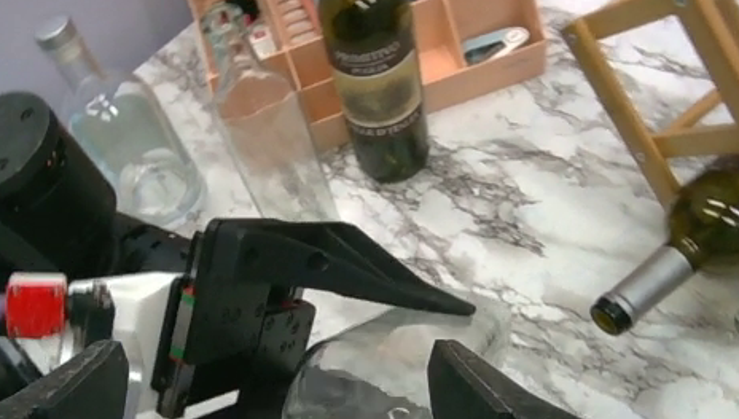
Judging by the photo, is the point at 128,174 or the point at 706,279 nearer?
the point at 706,279

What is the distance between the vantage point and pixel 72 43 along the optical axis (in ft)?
1.774

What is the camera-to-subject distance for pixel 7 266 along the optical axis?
1.013 feet

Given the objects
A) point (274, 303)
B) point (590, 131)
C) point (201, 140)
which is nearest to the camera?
point (274, 303)

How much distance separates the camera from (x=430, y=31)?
72.4cm

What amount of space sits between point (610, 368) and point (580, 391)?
0.030m

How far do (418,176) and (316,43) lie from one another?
0.539ft

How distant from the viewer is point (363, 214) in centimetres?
66.6

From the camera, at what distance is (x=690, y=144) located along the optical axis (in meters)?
0.512

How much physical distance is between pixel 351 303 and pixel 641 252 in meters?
0.247

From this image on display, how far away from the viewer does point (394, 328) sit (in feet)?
0.920

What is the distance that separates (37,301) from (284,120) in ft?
1.054

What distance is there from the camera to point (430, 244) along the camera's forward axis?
634 mm

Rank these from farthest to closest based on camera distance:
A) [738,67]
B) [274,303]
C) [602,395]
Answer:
[602,395] > [738,67] > [274,303]

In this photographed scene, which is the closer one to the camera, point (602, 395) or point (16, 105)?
point (16, 105)

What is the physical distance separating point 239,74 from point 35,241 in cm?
23.8

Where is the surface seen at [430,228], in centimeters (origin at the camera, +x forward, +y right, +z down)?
(64.4, 5.5, 1.9)

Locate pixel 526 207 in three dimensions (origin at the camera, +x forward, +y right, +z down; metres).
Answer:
(0.641, 0.140, 0.000)

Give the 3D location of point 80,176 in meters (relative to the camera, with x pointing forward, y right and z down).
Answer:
(0.286, -0.123, -0.014)

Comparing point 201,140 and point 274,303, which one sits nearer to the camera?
point 274,303

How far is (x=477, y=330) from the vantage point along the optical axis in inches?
12.46

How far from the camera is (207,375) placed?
29.2cm

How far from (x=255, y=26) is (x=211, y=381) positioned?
633 mm
